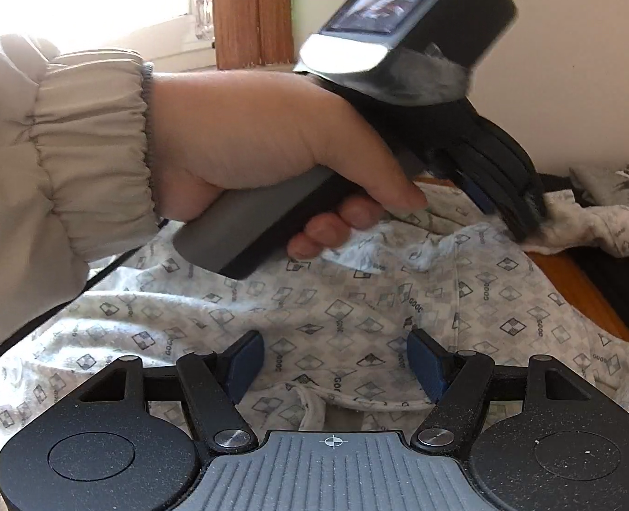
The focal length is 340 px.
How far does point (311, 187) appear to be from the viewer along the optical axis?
137 millimetres

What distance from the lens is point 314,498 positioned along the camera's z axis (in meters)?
0.04

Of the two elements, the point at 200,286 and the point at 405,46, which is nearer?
the point at 405,46

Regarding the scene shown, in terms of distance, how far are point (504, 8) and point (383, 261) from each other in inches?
5.40

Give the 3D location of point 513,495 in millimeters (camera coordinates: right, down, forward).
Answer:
(30, 38, 37)

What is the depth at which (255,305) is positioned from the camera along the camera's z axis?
0.15 metres

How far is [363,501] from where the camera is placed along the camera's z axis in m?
0.04

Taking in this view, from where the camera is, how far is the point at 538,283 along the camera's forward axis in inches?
6.00

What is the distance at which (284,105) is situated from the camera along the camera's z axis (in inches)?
4.33

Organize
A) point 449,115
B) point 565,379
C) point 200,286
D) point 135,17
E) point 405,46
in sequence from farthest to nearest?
point 135,17 > point 200,286 > point 449,115 > point 405,46 > point 565,379

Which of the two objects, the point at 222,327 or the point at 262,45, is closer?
the point at 222,327

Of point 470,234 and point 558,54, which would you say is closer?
point 470,234

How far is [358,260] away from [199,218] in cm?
8.7

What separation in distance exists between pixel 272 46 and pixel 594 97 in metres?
0.34

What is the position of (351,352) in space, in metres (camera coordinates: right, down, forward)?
(0.014, 0.037, 0.126)

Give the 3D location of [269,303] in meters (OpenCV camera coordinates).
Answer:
(-0.021, 0.022, 0.155)

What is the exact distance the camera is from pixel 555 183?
28.0cm

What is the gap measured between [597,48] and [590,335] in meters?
0.32

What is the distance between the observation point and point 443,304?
0.500 ft

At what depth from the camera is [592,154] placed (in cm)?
28.4

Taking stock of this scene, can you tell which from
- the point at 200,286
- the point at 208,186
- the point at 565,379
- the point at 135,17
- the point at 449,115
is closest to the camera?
the point at 565,379

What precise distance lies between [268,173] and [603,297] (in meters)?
0.23
